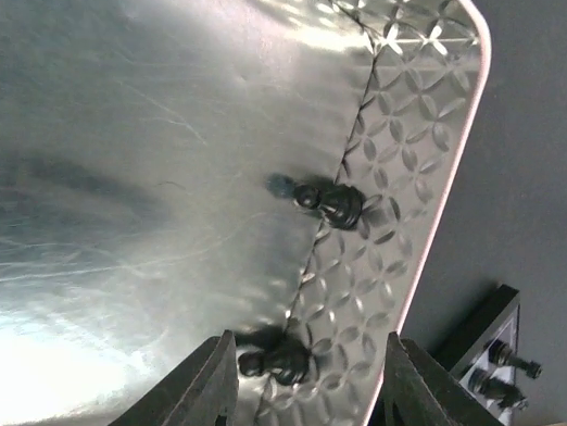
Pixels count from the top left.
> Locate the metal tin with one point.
<438, 166>
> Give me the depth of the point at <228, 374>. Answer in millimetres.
90 mm.
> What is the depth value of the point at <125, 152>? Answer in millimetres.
115 mm.
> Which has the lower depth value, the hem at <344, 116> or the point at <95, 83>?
No hem in view, so I can't say.
